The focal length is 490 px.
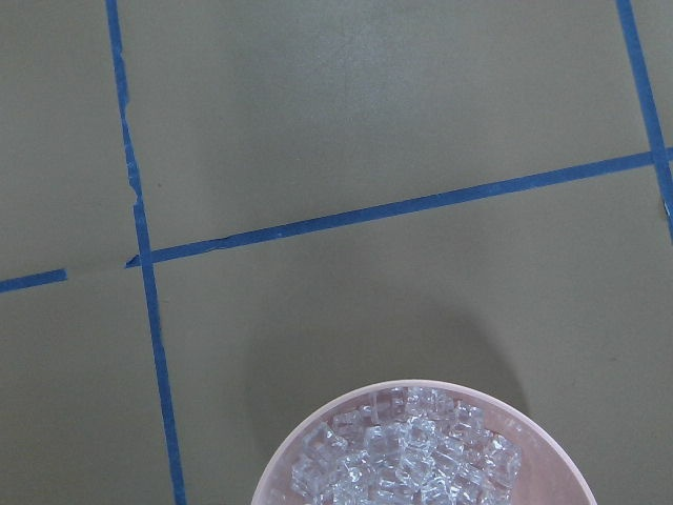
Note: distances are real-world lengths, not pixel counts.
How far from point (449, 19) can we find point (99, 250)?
341 mm

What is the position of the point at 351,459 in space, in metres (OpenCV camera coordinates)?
(0.009, 0.137, 0.319)

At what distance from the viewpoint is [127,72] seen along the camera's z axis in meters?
0.412

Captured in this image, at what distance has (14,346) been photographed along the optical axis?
0.411 metres

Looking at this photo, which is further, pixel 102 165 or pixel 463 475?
pixel 102 165

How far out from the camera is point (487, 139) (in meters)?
0.373

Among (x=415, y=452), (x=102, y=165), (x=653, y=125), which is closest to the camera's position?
(x=415, y=452)

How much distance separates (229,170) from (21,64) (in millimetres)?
216

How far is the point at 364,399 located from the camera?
291mm

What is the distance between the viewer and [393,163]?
0.381 metres

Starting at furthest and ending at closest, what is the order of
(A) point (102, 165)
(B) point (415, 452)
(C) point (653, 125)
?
1. (A) point (102, 165)
2. (C) point (653, 125)
3. (B) point (415, 452)

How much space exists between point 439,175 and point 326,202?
0.295 ft

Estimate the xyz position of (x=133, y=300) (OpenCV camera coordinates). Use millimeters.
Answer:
(-169, 41, 401)

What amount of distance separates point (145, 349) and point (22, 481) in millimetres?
154

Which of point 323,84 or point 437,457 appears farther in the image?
point 323,84

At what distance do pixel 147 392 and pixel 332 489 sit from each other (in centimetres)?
17.3

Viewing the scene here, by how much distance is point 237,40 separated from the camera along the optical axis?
0.402 metres

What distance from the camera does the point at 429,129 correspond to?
14.92 inches

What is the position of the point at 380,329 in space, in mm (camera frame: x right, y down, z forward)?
(33, 61, 375)

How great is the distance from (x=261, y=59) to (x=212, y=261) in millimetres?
170

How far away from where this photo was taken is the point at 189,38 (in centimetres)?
40.7

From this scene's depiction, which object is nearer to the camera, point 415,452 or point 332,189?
point 415,452

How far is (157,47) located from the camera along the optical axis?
1.347 feet
